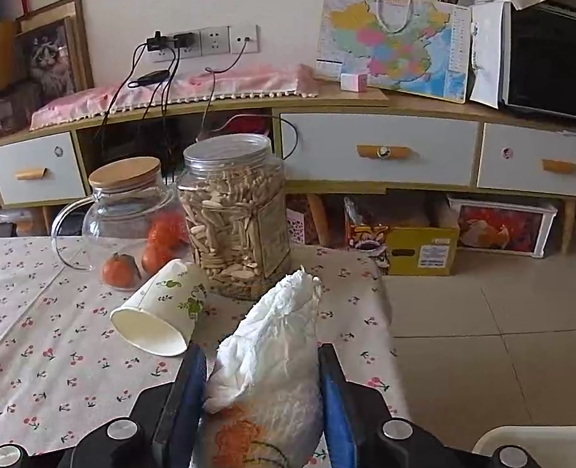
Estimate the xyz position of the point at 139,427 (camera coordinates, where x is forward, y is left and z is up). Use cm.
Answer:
(7.0, 3.1, -4.0)

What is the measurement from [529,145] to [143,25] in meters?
1.135

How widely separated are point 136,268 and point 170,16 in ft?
3.081

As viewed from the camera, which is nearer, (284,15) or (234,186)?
(234,186)

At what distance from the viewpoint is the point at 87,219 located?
1.341 feet

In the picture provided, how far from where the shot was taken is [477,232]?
998 millimetres

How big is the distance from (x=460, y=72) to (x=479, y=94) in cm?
9.0

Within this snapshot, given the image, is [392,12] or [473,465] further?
[392,12]

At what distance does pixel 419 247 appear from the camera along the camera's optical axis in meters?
0.906

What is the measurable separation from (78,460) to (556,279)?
1.145 m

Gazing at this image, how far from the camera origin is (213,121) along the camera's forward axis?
96.5cm

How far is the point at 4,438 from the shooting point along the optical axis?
0.233 metres

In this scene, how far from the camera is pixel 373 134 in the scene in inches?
34.18

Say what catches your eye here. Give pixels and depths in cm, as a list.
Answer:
- crumpled tissue [263, 418]: 8.9 cm

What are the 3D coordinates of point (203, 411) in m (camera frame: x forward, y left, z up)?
(0.094, 0.022, -0.046)

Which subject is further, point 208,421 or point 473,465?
point 208,421

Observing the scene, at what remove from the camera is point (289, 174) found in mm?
932

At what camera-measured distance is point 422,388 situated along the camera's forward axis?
2.119 ft
